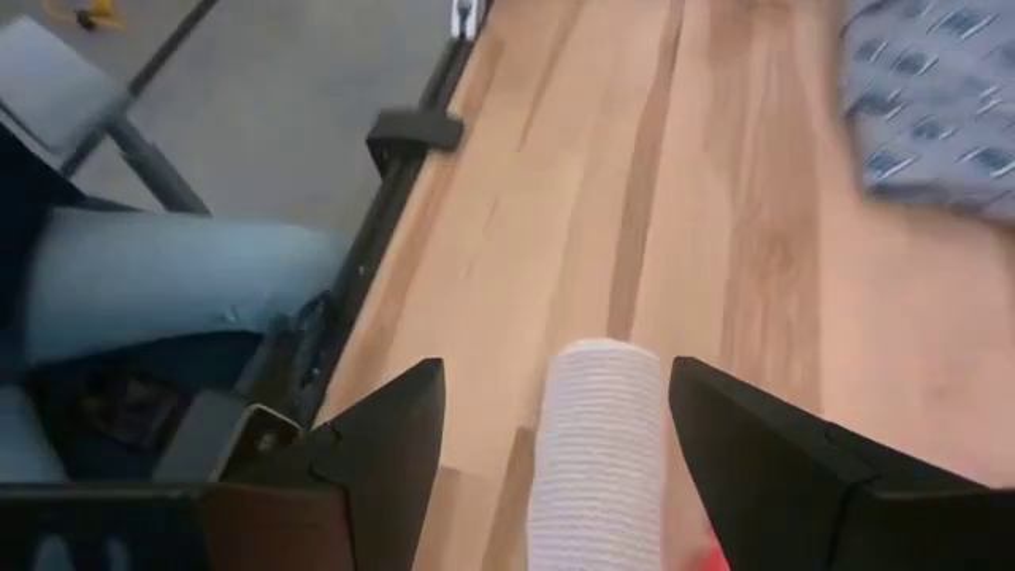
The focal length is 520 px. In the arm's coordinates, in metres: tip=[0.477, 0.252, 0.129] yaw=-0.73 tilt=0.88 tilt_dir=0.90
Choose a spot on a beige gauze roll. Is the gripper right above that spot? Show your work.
Beige gauze roll: pixel (600, 452)
Where the gripper would land: (557, 471)
Offset right in the image ≈ 0.018 m
Offset up in the image ≈ 0.005 m
Image right, in the arm's axes = (cos(yaw), sin(yaw)) = (cos(-0.73), sin(-0.73)) = (0.745, -0.667)
Image up, in the arm's axes = (-sin(yaw), cos(yaw)) = (0.667, 0.745)
Move = offset right * image right + offset up * image up = 0.018 * (0.745, -0.667) + 0.005 * (0.667, 0.745) = (0.017, -0.008) m
Goal = tip + move = (0.477, 0.252) + (0.017, -0.008) = (0.494, 0.244) m
Length of the move = sqrt(0.017^2 + (-0.008)^2) = 0.019 m
Lined up (within 0.02 m)? 0.019 < 0.02, so yes
